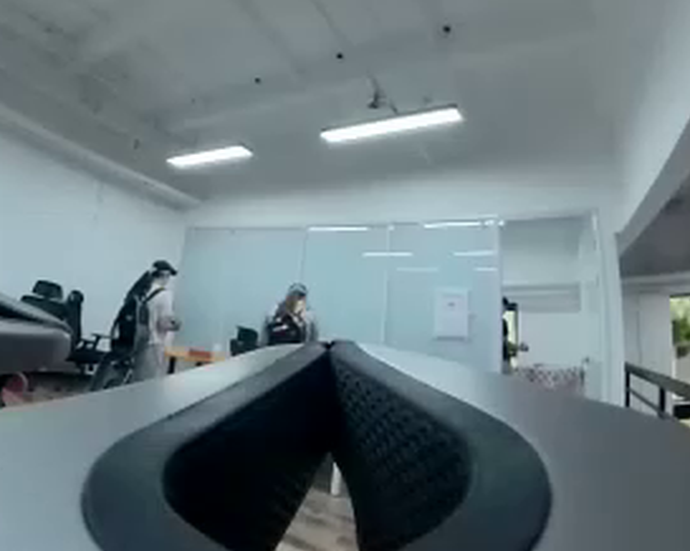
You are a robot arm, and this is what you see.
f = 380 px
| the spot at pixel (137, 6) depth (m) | 2.69 |
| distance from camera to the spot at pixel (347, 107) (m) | 3.75 |
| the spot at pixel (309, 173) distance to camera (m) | 4.67 |
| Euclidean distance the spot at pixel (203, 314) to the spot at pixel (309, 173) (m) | 2.36 |
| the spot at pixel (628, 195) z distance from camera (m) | 2.64 |
